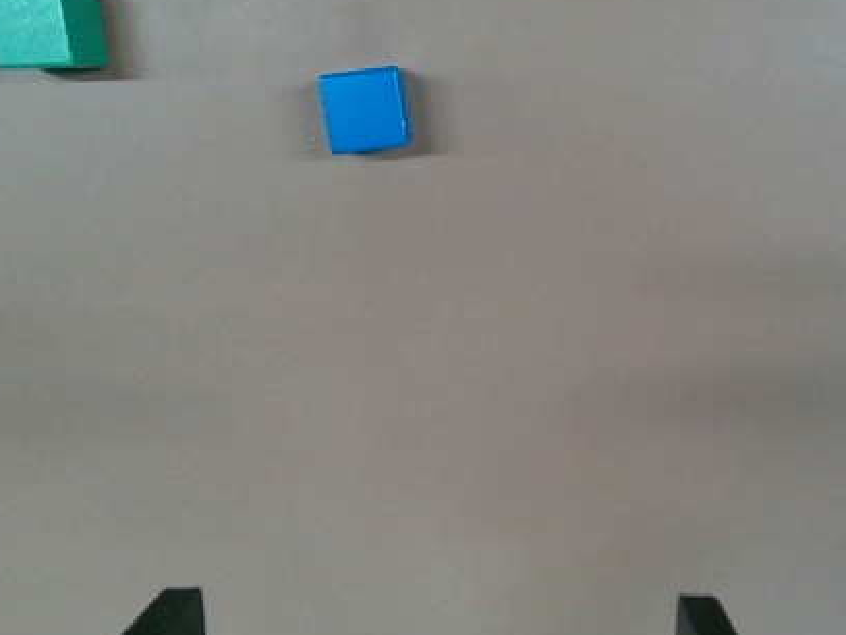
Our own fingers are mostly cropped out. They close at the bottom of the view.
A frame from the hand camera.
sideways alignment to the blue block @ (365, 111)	left by 7.2 cm
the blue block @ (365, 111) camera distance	50.3 cm
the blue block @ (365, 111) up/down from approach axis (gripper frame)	up by 15.1 cm
